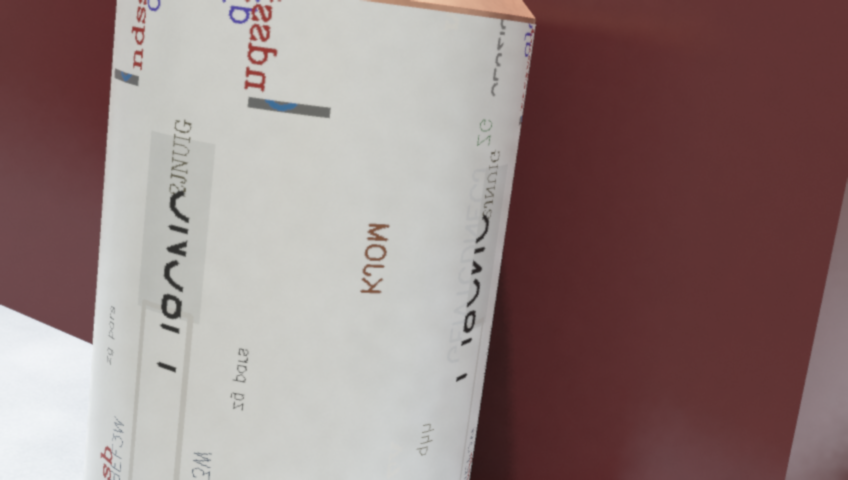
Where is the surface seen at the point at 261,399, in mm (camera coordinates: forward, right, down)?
(175, -26, 25)

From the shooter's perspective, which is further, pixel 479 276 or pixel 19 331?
pixel 19 331

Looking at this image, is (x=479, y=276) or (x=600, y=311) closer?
(x=479, y=276)

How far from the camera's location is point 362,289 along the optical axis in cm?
17.4

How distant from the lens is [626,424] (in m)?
0.217

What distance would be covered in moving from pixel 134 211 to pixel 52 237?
15.6 centimetres

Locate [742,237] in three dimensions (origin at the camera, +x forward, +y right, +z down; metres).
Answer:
(0.200, 0.058, 0.000)

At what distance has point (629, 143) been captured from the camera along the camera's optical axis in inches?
8.32

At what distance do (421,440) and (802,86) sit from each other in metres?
0.090

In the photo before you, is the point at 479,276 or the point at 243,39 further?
the point at 479,276

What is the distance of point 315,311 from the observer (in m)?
0.172

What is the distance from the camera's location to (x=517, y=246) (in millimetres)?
228

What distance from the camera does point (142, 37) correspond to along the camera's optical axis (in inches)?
6.90

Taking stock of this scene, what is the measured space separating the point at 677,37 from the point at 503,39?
0.139ft

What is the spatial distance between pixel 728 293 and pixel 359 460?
7.5cm

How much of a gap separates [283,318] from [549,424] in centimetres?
7.8

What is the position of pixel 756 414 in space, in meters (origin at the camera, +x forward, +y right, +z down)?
(0.201, 0.061, 0.032)

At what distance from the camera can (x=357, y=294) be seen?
6.83 inches

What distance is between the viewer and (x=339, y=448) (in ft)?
0.586

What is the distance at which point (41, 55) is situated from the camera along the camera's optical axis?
1.043 feet

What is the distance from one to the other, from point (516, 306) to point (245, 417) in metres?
0.074

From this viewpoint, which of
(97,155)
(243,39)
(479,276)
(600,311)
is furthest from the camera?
(97,155)

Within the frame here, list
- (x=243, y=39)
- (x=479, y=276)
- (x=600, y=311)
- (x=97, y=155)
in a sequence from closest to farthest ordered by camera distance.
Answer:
1. (x=243, y=39)
2. (x=479, y=276)
3. (x=600, y=311)
4. (x=97, y=155)
